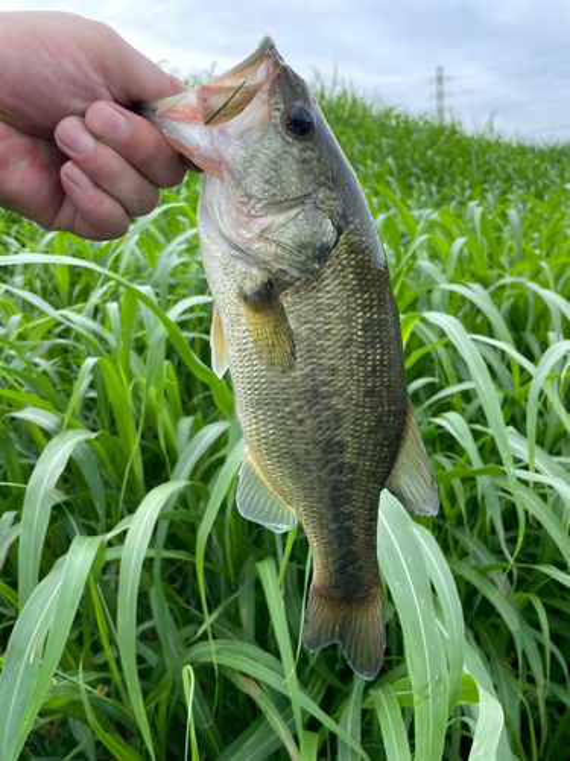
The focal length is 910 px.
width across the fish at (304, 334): 9 cm
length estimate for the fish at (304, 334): 28 cm
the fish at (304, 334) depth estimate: 40 cm
